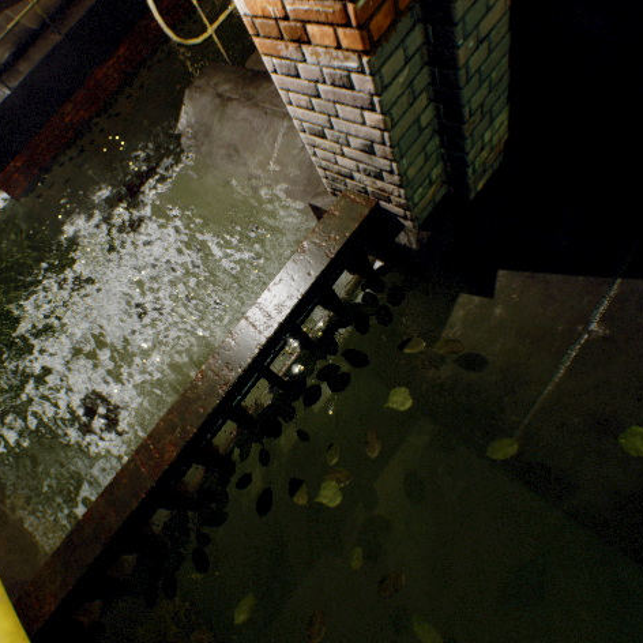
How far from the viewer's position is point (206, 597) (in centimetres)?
262

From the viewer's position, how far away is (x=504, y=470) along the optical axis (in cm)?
234

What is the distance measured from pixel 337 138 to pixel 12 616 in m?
2.79

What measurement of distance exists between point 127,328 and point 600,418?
3.59 metres

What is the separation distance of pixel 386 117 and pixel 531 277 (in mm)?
1250

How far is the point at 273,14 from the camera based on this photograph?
1.66 meters

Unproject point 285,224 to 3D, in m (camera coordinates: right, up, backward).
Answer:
(-0.30, 0.77, -3.38)

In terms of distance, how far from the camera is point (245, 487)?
2547mm

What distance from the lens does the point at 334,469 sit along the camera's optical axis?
7.97ft

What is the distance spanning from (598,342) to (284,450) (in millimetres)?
1842

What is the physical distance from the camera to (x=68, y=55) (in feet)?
22.7

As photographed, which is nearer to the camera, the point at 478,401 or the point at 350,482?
the point at 478,401

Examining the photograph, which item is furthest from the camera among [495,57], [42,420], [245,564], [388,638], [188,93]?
[188,93]

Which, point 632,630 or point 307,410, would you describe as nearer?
point 632,630

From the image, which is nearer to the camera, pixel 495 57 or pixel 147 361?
pixel 495 57

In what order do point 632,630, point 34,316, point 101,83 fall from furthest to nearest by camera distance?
point 34,316 > point 101,83 > point 632,630

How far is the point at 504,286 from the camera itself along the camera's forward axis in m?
2.55

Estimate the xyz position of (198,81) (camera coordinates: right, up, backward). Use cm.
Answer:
(-124, 239, -415)

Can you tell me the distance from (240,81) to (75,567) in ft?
12.8

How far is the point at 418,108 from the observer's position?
194 centimetres

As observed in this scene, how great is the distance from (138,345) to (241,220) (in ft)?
4.67

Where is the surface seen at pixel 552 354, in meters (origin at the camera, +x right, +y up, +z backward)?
(1.17, -0.17, -2.39)

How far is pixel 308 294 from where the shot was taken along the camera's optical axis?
2.40 meters
